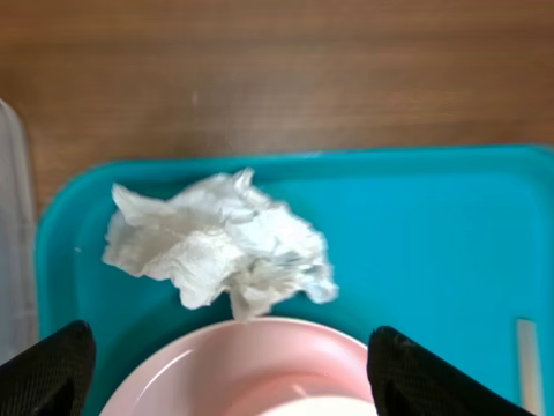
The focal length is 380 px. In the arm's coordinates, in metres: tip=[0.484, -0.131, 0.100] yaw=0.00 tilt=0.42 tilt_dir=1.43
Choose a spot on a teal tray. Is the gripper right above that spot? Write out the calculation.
Teal tray: at (458, 227)
Going straight down, the gripper lands at: (219, 271)
Error right in the image ≈ 0.135 m
Error up in the image ≈ 0.021 m
Image right, in the arm's axes = (cos(yaw), sin(yaw)) = (cos(0.00), sin(0.00)) = (1.000, 0.000)
Image up, in the arm's axes = (-sin(yaw), cos(yaw)) = (0.000, 1.000)
Move = error right × image right + error up × image up = 0.135 × (1.000, 0.000) + 0.021 × (0.000, 1.000) = (0.135, 0.021) m
Target = tip + move = (0.484, -0.131) + (0.135, 0.021) = (0.619, -0.110) m
Distance to move = √(0.135² + 0.021²) = 0.137 m
Lined up (within 0.02 m)? 0.137 ≥ 0.02, so no
